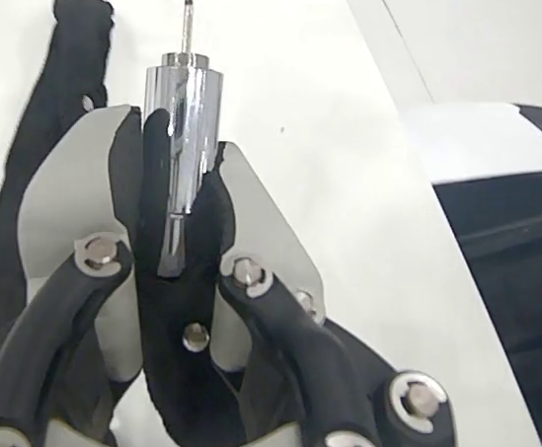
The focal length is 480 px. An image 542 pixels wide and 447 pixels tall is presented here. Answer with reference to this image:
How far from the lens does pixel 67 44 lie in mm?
223

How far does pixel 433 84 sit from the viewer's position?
4.367 feet

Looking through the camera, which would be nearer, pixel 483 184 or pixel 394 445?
pixel 394 445

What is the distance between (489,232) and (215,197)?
0.653 meters

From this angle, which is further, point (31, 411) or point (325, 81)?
point (325, 81)

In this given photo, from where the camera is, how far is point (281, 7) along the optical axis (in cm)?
32.2

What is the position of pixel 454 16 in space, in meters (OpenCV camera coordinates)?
(0.564, -0.632, 1.482)

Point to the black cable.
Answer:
[63,89]

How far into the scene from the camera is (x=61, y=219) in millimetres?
90

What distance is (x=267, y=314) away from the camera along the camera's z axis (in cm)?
8.6

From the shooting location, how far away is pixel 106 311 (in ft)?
0.282

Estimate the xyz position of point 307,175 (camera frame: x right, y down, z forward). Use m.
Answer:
(0.020, -0.027, 0.273)

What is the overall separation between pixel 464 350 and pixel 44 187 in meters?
0.233

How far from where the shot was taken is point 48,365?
0.235ft

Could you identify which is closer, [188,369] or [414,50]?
[188,369]

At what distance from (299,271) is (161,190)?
39 millimetres

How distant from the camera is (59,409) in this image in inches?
2.84

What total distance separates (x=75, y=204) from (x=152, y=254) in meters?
0.028
